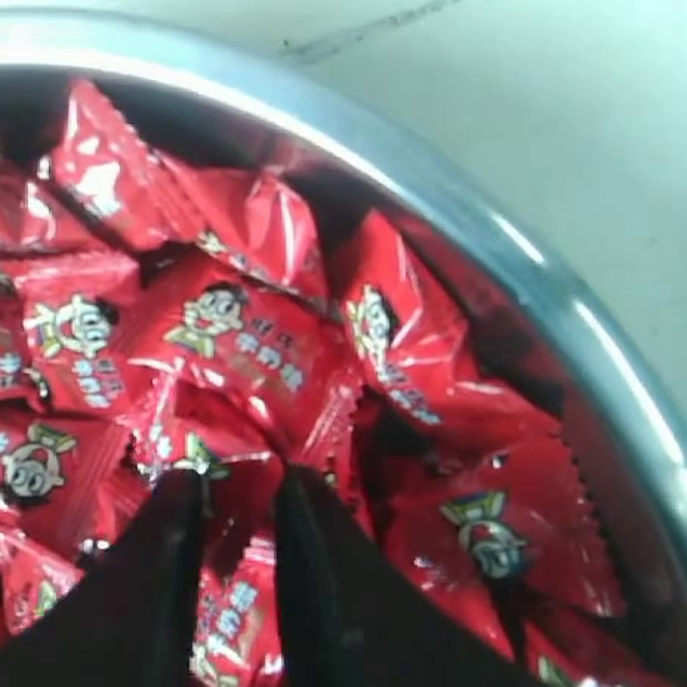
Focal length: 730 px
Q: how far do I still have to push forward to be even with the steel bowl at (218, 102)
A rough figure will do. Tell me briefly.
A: Still 1 centimetre.
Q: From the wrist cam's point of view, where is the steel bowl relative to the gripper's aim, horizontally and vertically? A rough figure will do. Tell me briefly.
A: It needs 0 centimetres left and 6 centimetres up.
